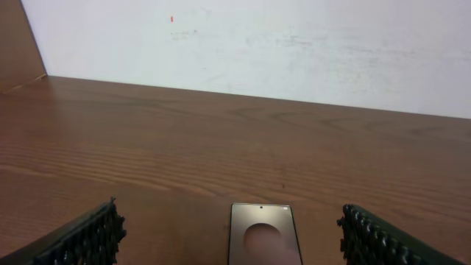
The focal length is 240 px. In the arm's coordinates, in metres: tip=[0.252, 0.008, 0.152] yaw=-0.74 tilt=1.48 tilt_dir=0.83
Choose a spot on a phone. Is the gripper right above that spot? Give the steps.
Phone: at (263, 245)
Spot straight below the gripper: below the image
Error right in the image ≈ 0.043 m
Error up in the image ≈ 0.096 m
Image right, in the arm's axes = (cos(yaw), sin(yaw)) = (cos(-0.74), sin(-0.74)) = (0.738, -0.674)
Image up, in the arm's axes = (-sin(yaw), cos(yaw)) = (0.674, 0.738)
Move = error right × image right + error up × image up = 0.043 × (0.738, -0.674) + 0.096 × (0.674, 0.738) = (0.096, 0.042) m
Target = tip + move = (0.252, 0.008) + (0.096, 0.042) = (0.348, 0.050) m
Length of the move = √(0.096² + 0.042²) = 0.105 m
Lined up (within 0.02 m)? 0.105 ≥ 0.02, so no
